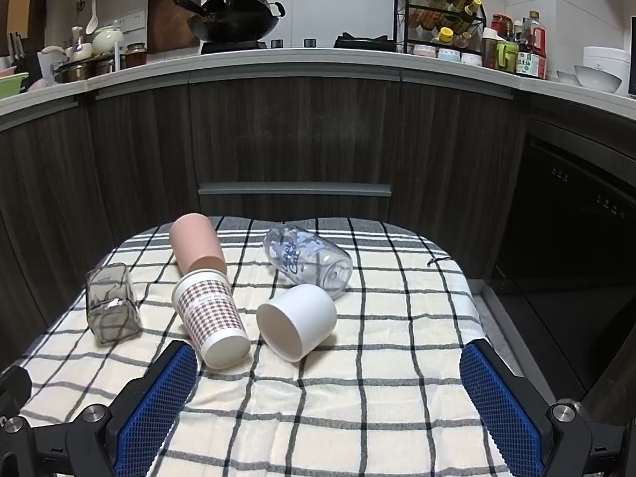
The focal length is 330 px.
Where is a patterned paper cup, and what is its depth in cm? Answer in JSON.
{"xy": [211, 316], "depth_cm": 30.8}
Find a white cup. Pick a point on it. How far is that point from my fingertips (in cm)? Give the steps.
Where the fingertips would meet: at (330, 341), depth ≈ 12.9 cm
White cup: at (297, 322), depth ≈ 30.3 cm
Ahead = object depth − fingertip depth = 30.3 − 12.9 = 17.4 cm
Right of the fingertips ≈ -3.0 cm
Down from the fingertips ≈ 3.1 cm
Total distance = √(ahead² + right² + down²) = √(17.4² + (-3.0)² + 3.1²) = 17.9 cm
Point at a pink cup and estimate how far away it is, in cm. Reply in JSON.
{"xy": [197, 246], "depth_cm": 41.9}
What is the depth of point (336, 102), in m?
0.843
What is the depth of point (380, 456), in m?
0.238
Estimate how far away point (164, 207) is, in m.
0.989
